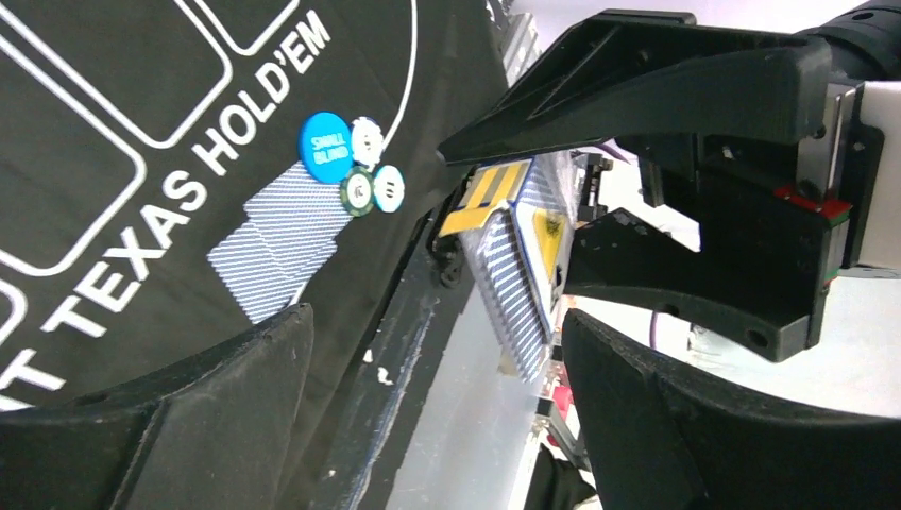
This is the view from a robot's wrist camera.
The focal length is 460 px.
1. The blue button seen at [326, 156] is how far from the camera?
32.9 centimeters
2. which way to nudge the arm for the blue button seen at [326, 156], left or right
left
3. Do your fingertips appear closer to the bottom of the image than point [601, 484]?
no
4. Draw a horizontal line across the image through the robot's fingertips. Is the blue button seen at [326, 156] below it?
no
